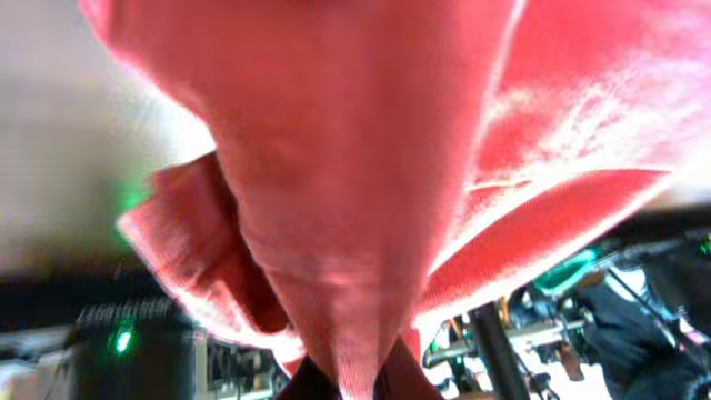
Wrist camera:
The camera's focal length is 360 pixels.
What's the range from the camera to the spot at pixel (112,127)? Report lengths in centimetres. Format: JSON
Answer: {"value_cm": 11.2}
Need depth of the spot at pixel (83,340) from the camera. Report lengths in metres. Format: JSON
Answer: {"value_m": 0.198}
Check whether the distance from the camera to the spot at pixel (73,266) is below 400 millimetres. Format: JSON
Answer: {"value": true}
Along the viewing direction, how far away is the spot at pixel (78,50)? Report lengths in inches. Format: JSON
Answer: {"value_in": 3.5}
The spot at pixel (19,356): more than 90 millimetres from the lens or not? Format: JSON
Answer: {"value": true}
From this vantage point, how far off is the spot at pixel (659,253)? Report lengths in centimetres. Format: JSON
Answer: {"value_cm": 36.5}
